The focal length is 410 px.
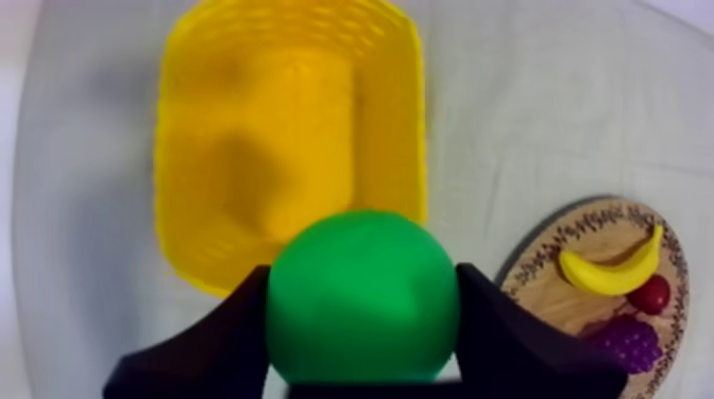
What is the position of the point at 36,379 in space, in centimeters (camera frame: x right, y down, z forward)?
(-39.8, 22.0, 36.2)

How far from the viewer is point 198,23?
260 millimetres

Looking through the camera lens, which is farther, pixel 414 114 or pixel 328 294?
pixel 414 114

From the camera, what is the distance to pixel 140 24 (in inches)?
14.15

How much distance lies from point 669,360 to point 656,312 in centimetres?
12.9

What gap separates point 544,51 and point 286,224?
1.084 feet

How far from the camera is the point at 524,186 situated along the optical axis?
400mm

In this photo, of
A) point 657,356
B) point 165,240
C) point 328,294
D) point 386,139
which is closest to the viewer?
point 328,294

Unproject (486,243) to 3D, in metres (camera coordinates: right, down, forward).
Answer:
(0.131, 0.041, 0.399)

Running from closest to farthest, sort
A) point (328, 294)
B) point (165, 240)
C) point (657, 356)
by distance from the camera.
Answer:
point (328, 294) → point (165, 240) → point (657, 356)

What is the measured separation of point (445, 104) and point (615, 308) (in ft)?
1.045

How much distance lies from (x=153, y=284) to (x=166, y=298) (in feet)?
0.063

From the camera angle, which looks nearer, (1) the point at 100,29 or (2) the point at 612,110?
(1) the point at 100,29

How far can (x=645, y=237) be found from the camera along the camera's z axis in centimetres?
40.0

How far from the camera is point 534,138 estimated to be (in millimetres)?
399

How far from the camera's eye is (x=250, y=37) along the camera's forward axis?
0.325 metres

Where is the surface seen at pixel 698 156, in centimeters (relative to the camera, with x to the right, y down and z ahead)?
(47.6, -6.5, 42.0)

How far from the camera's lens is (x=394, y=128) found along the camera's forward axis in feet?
1.035

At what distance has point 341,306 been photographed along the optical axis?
0.363 feet

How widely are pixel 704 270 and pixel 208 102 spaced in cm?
66.3

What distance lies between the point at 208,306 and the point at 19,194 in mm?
268

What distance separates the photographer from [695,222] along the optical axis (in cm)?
42.3

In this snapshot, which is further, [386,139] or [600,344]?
[600,344]
